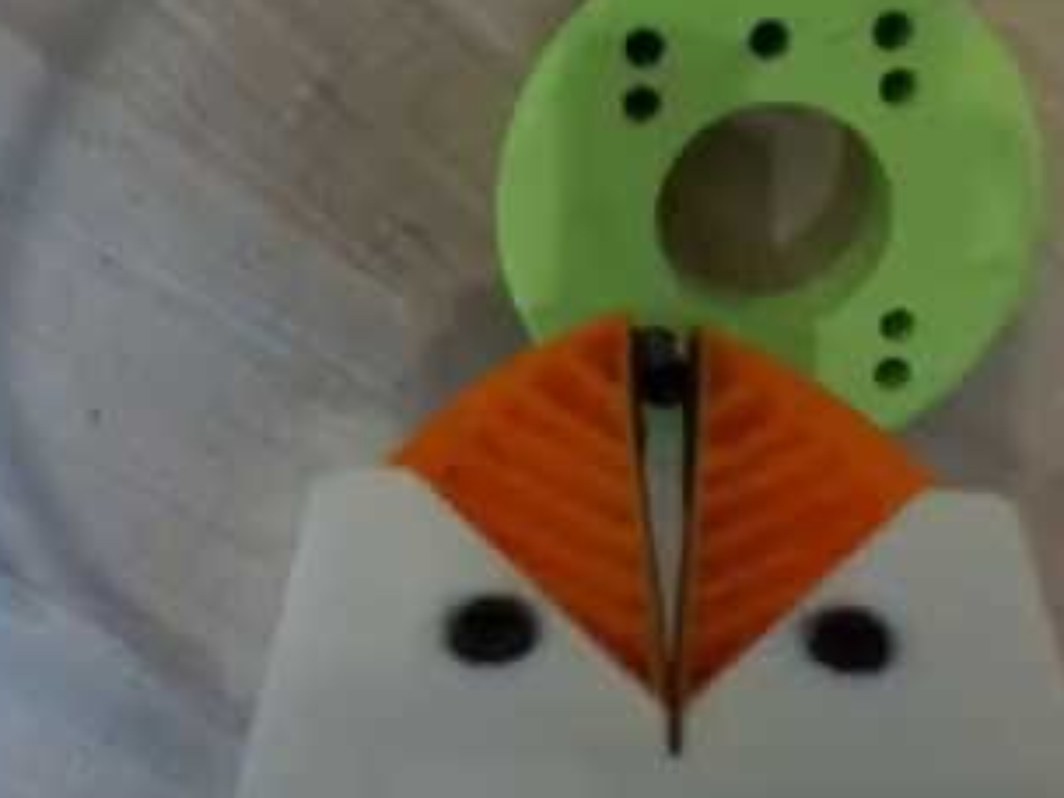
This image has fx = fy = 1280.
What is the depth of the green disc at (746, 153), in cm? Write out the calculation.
Real size ≈ 8.6 cm
Opposite edges: (519, 97), (1039, 226)
Apparent size = √((1039 - 519)² + (226 - 97)²) = 536 px
Depth = focal length · real size / apparent size = 1280 · 8.6 / 536 = 20.5 cm
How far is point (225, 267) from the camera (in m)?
0.222
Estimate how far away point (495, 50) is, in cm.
21.2
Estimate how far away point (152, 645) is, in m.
0.246
